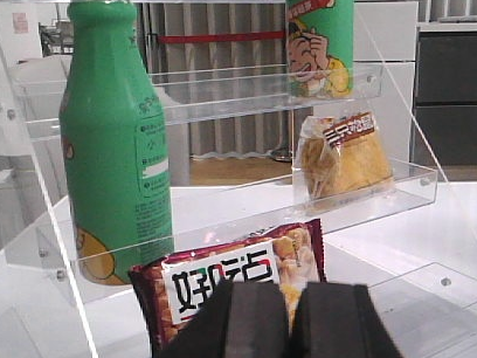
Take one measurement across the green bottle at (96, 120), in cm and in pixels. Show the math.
True size ~ 6.1 cm
Endpoints: (61, 124), (162, 114)
Apparent size = sqrt((162 - 61)**2 + (124 - 114)**2) = 101 px
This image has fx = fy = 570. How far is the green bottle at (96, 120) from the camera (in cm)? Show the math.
Distance from the camera = focal length * true size / apparent size = 570 * 6.1 / 101 = 34.4 cm
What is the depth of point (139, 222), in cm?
37.5
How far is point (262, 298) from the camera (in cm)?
10.7
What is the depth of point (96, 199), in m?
0.364
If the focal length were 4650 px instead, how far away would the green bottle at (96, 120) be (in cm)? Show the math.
Distance from the camera = focal length * true size / apparent size = 4650 * 6.1 / 101 = 280.8 cm
